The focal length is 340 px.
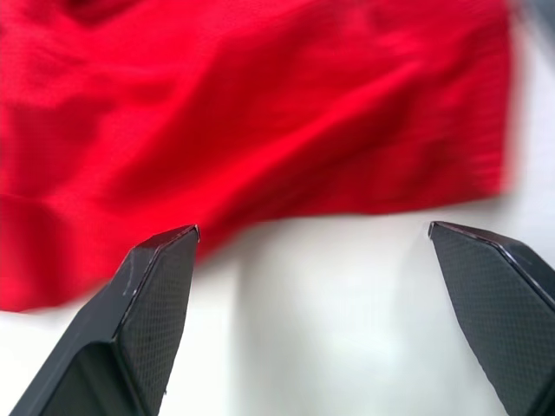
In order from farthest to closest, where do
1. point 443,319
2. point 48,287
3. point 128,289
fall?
point 48,287 → point 443,319 → point 128,289

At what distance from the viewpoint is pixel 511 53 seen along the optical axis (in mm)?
103

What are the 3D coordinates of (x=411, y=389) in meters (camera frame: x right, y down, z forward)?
(0.038, 0.051, 0.095)

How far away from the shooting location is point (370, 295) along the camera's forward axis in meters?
0.108

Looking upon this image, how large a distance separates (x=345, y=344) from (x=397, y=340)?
1.6 centimetres

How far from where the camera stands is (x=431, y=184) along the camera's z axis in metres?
0.098

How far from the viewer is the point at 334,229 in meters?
0.114

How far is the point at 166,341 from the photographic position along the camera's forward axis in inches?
2.91

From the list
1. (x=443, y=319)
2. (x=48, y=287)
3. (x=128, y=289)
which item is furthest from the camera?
(x=48, y=287)

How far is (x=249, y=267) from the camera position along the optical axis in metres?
0.126

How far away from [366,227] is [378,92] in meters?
0.042

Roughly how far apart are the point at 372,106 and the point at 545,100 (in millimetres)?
53

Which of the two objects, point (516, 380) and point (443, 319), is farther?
point (443, 319)

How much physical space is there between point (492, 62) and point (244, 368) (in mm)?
126

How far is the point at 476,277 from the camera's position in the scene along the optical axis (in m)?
0.079

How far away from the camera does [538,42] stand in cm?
10.5

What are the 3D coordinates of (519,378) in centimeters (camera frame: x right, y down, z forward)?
(4.7, 3.3, 6.5)

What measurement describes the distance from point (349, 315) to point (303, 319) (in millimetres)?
16

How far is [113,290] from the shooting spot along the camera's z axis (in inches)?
2.48

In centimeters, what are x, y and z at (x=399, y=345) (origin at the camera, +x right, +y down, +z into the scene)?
(3.6, 4.1, 10.0)

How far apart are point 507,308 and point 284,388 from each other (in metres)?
0.074

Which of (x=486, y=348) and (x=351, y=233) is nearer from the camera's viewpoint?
(x=486, y=348)

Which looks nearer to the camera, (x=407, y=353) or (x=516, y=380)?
(x=516, y=380)
